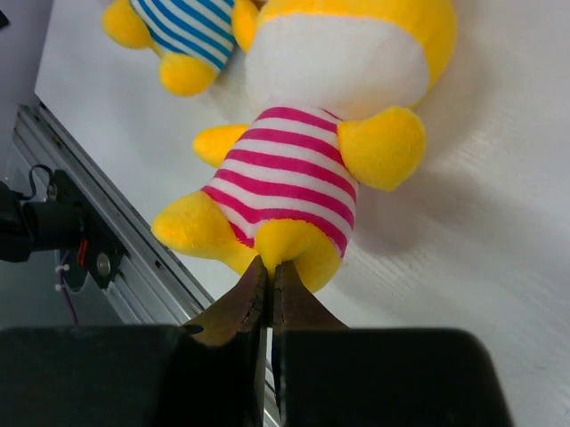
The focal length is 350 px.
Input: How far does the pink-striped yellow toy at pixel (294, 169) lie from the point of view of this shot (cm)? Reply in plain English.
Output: The range from the camera to the pink-striped yellow toy at pixel (294, 169) is 14.9 centimeters.
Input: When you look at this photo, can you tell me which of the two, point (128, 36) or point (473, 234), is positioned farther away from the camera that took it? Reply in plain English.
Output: Between point (128, 36) and point (473, 234), the more distant from the lens is point (128, 36).
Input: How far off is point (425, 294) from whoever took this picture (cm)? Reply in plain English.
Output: Point (425, 294) sits 22.0 centimeters from the camera.
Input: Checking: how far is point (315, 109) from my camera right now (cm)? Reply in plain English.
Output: The distance between the lens and point (315, 109) is 16.2 centimeters.
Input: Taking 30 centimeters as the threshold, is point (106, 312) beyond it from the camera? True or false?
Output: true
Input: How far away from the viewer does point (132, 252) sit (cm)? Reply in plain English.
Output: The camera's distance to point (132, 252) comes out to 40.5 centimeters.
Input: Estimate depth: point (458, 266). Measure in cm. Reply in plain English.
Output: The camera depth at point (458, 266) is 20.9 centimeters.
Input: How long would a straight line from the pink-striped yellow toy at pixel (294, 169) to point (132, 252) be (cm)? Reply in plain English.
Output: Taking depth into account, the pink-striped yellow toy at pixel (294, 169) and point (132, 252) are 32.0 centimeters apart.
